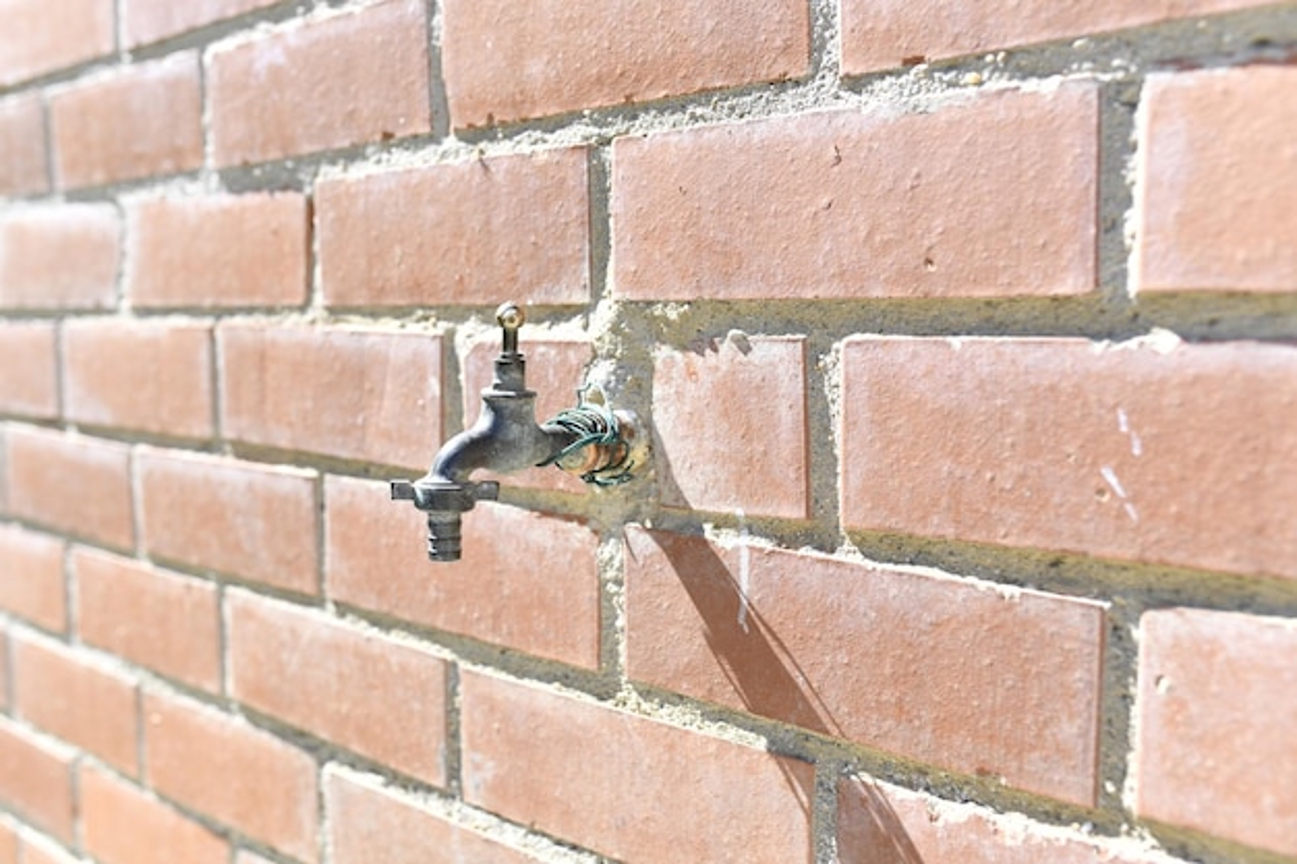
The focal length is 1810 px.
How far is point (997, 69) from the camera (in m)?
0.62
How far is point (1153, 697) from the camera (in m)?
0.60
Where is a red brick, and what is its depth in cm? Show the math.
Pixel: (865, 202)
Endpoints: (616, 222), (1092, 185)
Apparent size = √((1092 − 616)² + (222 − 185)²) = 477 px
Real size ≈ 17.2 cm
Depth = focal length × real size / apparent size = 1810 × 17.2 / 477 = 65.3 cm
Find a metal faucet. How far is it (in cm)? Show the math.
Pixel: (500, 448)
Endpoints: (427, 521), (581, 409)
Apparent size = √((581 − 427)² + (521 − 409)²) = 190 px
Real size ≈ 7.1 cm
Depth = focal length × real size / apparent size = 1810 × 7.1 / 190 = 67.6 cm
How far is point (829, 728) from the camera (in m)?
0.68
